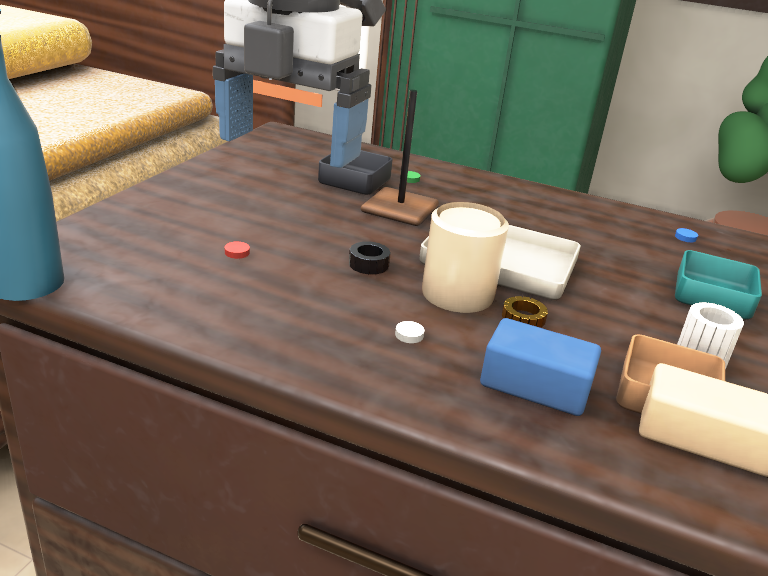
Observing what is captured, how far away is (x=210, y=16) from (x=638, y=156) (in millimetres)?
1908

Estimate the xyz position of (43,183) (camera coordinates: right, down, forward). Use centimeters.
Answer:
(-33.9, -10.4, 72.4)

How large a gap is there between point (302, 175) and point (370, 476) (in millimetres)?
587

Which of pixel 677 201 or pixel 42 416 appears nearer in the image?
pixel 42 416

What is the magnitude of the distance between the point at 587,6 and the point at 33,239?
1.832 meters

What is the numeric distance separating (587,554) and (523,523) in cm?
5.7

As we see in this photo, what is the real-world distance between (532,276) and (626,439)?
0.255 meters

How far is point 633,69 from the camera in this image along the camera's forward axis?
302.7cm

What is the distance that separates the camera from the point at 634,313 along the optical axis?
33.50 inches

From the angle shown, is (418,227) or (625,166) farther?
(625,166)

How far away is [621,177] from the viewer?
323.8cm

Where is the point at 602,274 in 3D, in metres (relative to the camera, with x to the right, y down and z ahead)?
(0.280, -0.017, 0.930)

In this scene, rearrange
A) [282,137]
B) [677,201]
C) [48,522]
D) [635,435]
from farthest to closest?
[677,201] > [282,137] > [48,522] > [635,435]

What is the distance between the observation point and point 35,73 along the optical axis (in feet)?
7.001

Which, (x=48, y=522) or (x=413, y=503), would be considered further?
(x=48, y=522)

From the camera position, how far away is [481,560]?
65.9 centimetres

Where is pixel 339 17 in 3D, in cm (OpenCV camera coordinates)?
(-3.3, -19.9, 53.5)

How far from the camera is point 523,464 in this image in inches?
24.07

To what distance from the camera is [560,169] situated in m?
2.340

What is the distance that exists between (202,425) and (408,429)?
224 millimetres

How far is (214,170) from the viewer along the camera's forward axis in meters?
1.112

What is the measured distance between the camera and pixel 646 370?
2.445 ft

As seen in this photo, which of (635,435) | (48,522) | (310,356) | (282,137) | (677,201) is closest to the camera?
(635,435)
